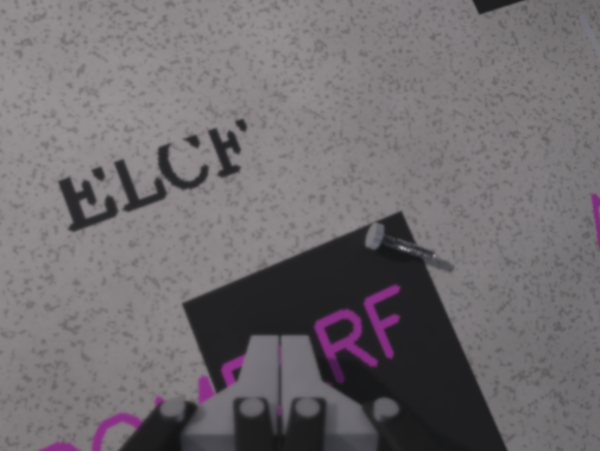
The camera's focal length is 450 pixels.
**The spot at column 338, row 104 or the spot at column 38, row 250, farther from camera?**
The spot at column 338, row 104.

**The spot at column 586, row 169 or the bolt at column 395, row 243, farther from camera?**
The spot at column 586, row 169.

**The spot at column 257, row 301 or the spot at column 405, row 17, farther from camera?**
The spot at column 405, row 17.

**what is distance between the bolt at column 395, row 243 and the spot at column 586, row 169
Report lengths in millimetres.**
Approximately 74 mm.

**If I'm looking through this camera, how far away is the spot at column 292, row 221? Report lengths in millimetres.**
Approximately 126 mm.

